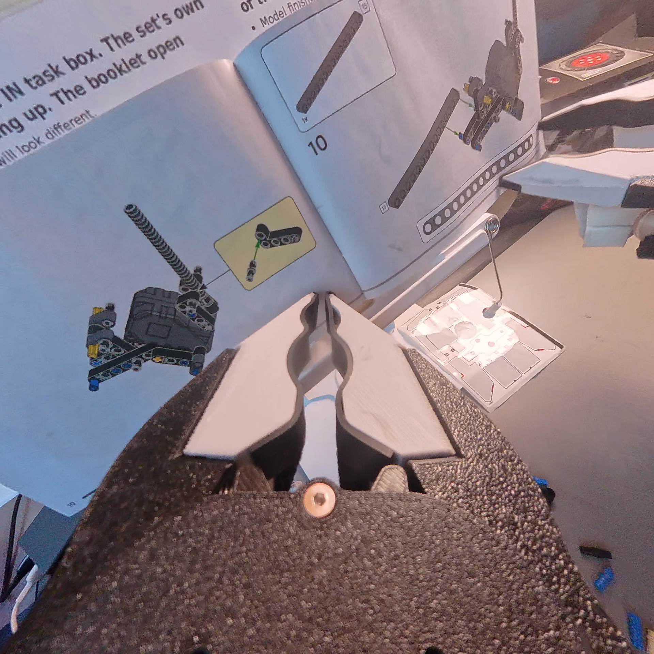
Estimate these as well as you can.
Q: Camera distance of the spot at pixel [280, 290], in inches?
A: About 5.2 inches.
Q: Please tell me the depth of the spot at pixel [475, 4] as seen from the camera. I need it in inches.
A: About 5.5 inches.
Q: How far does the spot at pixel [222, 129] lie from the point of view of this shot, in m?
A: About 0.108 meters.
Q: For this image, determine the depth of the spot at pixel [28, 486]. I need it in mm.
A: About 130 millimeters.
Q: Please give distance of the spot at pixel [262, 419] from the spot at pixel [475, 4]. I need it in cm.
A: About 22.2 centimeters.
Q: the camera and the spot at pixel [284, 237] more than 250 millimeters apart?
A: No.
